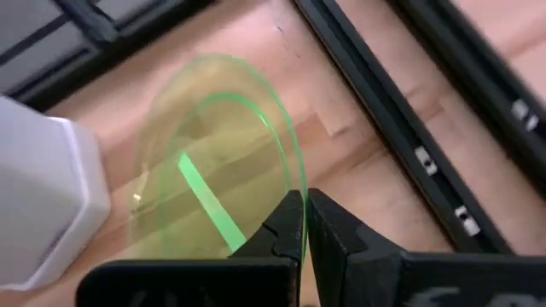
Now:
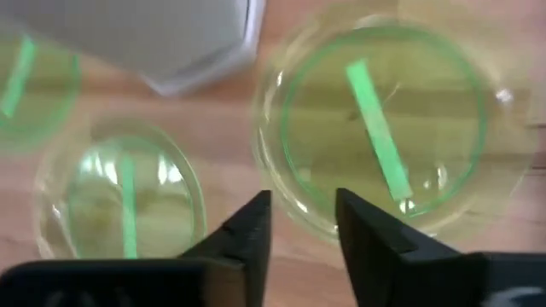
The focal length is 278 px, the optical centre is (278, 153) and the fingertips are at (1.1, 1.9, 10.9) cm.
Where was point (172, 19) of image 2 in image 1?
out of view
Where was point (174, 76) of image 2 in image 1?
[37, 267]
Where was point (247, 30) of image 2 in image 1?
[83, 192]
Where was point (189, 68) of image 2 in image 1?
[47, 251]
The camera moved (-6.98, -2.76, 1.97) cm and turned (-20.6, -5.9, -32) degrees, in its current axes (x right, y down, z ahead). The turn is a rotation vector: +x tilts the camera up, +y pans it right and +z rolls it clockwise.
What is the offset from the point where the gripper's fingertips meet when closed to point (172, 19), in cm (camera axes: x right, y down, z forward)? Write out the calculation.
Match in image 1: out of view, so can't triangulate
Depth by eye ≈ 12.1 cm
Right of the camera = (x − centre x) × depth ÷ focal length = (172 − 278) × 12.1 ÷ 278 = -4.6 cm
Down from the camera = (y − centre y) × depth ÷ focal length = (19 − 153) × 12.1 ÷ 278 = -5.8 cm
From the fingertips = (right, down, depth) − fingertips = (-4.6, -5.8, 12.1) − (1.1, 1.9, 10.9) = (-5.7, -7.7, 1.2) cm
Between the fingers? no
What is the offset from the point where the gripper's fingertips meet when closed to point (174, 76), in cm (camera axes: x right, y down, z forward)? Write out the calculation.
Match in image 1: (37, 267)
Lens distortion: small
With the camera's turn undone = (37, 267) rotated by (20.6, 5.9, 32) degrees = (86, 38)
Shift in x = 86 − 174 = -88 px
Pixels from centre = 86 − 278 = -192 px
Depth = (focal length × move right − pixels from centre × move ahead) ÷ shift = (278 × (-6.98) − (-192) × 1.97) ÷ (-88) = (-1940.44 − (-378.24)) ÷ (-88) = -1562.2 ÷ (-88) = 17.8 cm
Right of the camera = (x − centre x) × depth ÷ focal length = (174 − 278) × 17.8 ÷ 278 = -6.7 cm
Down from the camera = (y − centre y) × depth ÷ focal length = (76 − 153) × 17.8 ÷ 278 = -4.9 cm
From the fingertips = (right, down, depth) − fingertips = (-6.7, -4.9, 17.8) − (1.1, 1.9, 10.9) = (-7.8, -6.8, 6.9) cm
Between the fingers? no
